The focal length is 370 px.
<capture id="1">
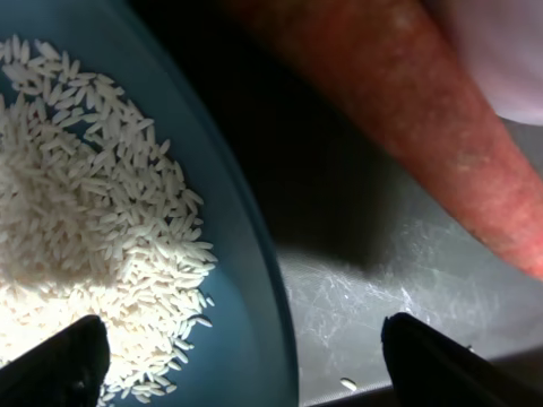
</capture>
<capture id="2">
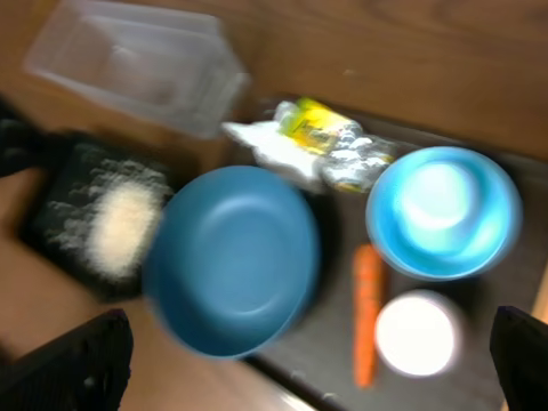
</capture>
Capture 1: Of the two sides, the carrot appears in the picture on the right.
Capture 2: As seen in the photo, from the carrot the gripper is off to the left.
